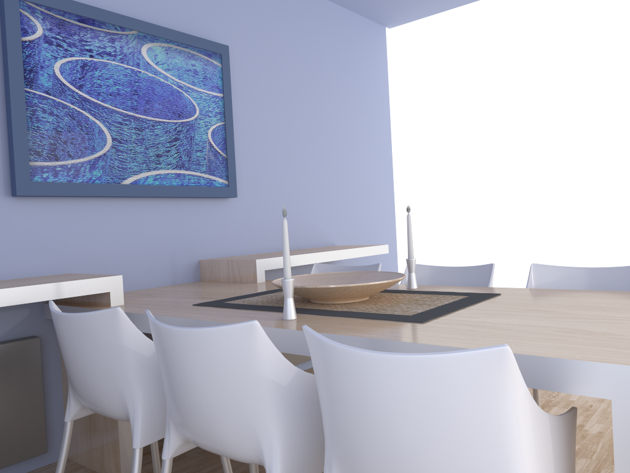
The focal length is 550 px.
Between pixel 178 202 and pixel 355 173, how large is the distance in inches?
68.3

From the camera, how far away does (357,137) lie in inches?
172

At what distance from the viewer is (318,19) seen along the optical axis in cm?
404

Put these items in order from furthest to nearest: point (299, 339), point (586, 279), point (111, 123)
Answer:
point (111, 123), point (586, 279), point (299, 339)

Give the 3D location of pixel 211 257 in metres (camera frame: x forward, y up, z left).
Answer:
(3.19, -0.12, 0.60)

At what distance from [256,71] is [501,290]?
222 centimetres

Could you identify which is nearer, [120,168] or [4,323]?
[4,323]

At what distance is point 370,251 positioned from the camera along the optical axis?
365 centimetres

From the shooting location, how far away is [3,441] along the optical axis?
87.5 inches

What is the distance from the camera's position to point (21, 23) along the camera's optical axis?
2334mm

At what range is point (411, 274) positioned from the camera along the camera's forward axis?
2.25 metres

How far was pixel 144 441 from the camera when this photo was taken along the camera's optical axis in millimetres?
1643

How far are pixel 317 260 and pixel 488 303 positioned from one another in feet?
5.10

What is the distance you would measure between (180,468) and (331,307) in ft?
3.57

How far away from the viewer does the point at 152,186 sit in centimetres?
281

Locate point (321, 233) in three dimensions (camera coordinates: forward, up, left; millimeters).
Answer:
(3990, 25, -47)

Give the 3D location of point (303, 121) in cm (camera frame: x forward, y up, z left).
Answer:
(386, 82, 8)

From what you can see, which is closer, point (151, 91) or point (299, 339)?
point (299, 339)

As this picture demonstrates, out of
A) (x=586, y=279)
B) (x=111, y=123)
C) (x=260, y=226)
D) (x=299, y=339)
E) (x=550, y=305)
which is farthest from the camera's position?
(x=260, y=226)

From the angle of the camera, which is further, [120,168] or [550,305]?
[120,168]

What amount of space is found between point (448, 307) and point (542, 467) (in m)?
0.78

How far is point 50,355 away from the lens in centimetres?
245

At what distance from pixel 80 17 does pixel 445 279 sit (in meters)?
2.10
